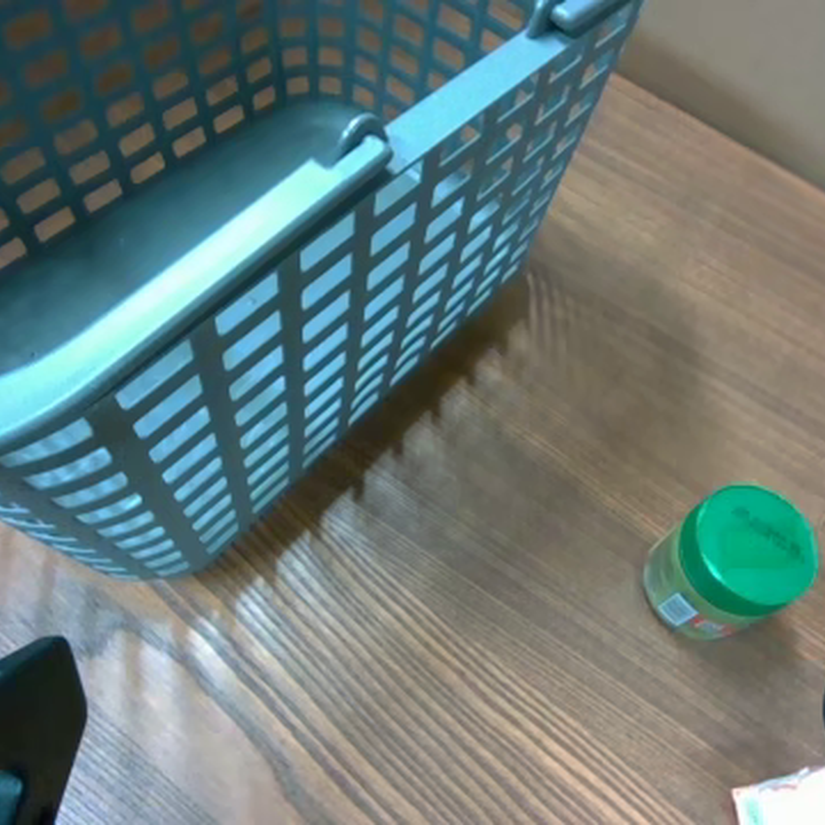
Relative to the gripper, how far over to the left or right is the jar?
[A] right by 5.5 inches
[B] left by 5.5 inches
A
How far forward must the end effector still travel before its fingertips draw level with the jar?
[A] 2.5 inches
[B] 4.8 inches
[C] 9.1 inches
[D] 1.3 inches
C
